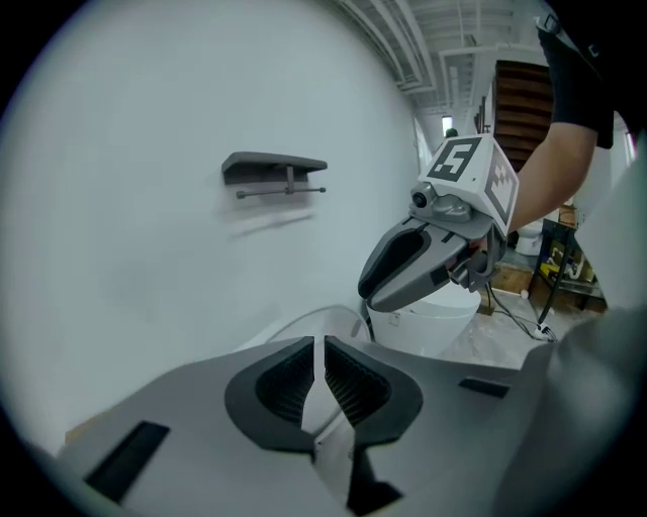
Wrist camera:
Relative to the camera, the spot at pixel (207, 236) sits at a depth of 30.9 centimeters.
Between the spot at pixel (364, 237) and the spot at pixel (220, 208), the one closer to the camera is the spot at pixel (220, 208).
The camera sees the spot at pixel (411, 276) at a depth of 11.5 centimeters.
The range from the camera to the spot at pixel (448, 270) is 10.4 centimeters.
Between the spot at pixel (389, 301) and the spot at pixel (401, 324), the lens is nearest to the spot at pixel (389, 301).
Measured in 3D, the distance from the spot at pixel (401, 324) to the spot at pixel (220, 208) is 97.2 centimeters.
